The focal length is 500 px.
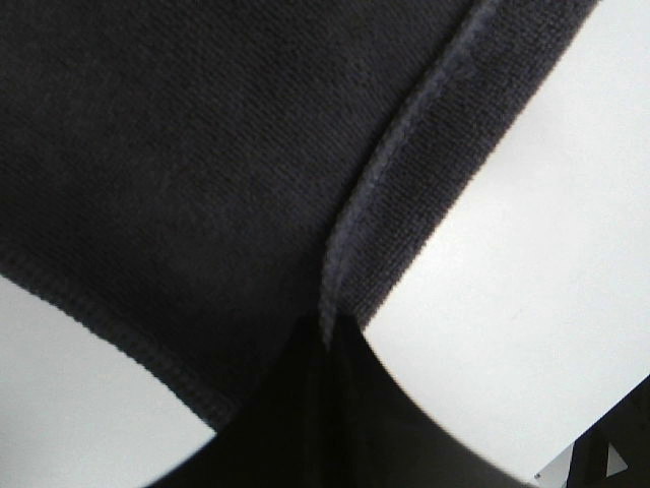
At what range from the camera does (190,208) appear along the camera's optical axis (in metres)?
0.12

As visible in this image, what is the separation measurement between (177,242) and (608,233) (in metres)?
0.14

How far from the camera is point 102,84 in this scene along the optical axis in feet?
0.36

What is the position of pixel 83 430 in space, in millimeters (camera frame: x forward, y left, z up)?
(155, 73, -64)

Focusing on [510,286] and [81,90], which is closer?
[81,90]

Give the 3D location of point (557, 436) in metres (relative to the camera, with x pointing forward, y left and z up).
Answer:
(0.216, -0.100, -0.092)

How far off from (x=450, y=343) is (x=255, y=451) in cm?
12.1

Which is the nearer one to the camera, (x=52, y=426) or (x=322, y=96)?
(x=322, y=96)

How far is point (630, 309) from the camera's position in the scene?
0.619 feet

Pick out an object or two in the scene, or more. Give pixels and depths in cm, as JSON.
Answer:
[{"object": "towel", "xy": [184, 153], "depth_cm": 11.3}]

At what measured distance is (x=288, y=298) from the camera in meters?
0.12

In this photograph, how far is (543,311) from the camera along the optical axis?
0.18 meters

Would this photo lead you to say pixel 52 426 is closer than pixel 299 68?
No

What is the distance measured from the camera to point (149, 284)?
118 mm

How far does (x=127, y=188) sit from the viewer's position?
11.5 cm

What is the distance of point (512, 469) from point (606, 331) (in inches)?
2.99

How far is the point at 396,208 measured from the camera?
0.12 meters

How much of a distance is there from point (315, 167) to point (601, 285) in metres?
0.12
